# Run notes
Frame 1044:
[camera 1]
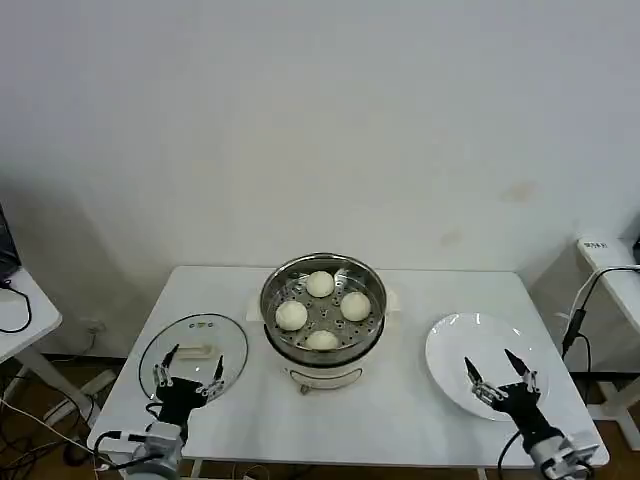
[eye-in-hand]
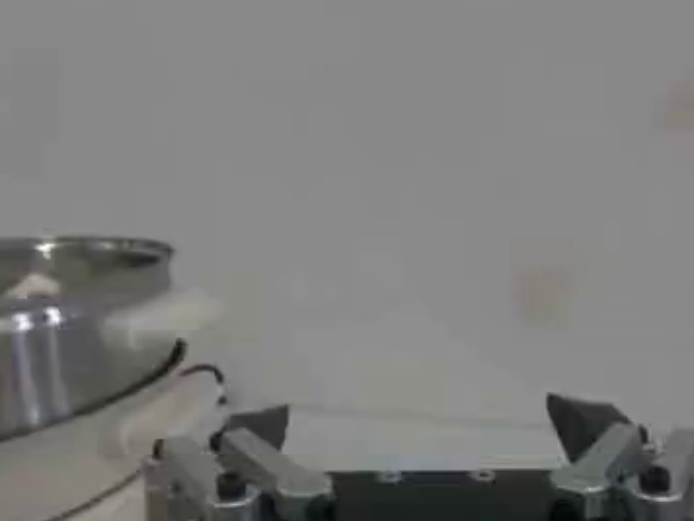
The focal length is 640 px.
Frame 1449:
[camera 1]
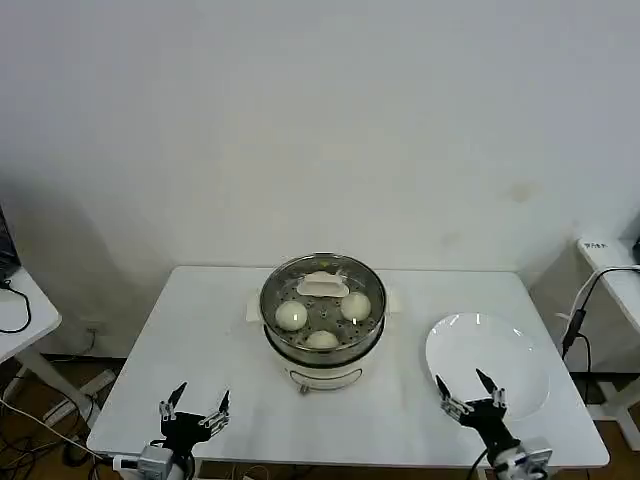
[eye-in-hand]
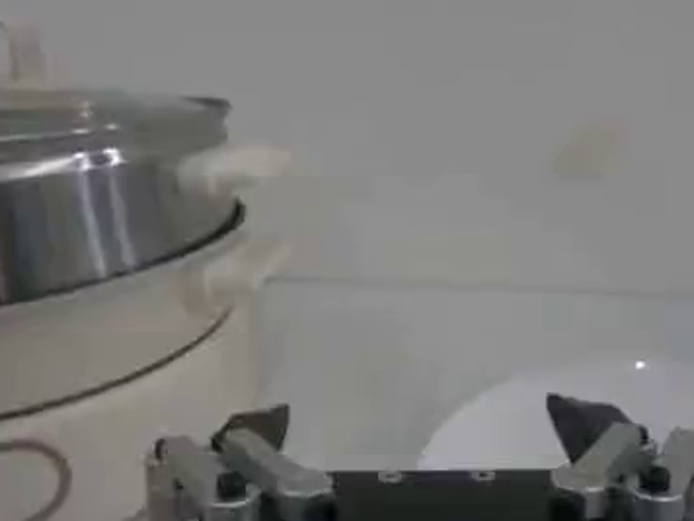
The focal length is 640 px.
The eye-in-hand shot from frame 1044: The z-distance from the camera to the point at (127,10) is 27.6 in.
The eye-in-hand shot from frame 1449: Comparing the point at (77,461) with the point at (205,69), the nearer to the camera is the point at (77,461).
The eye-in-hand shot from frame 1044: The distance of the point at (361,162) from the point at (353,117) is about 1.8 in.
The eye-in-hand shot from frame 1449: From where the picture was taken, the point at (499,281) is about 26.1 in away.
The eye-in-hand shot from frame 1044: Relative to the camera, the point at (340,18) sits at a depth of 24.8 in.
